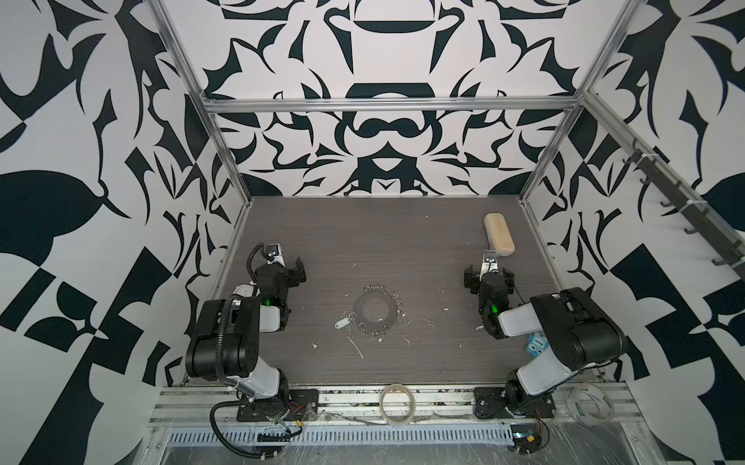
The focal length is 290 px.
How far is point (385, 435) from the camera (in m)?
0.72
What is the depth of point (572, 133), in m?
1.01
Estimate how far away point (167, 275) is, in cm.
81.2
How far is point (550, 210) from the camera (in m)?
1.12
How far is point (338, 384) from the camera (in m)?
0.79
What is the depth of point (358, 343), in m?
0.86
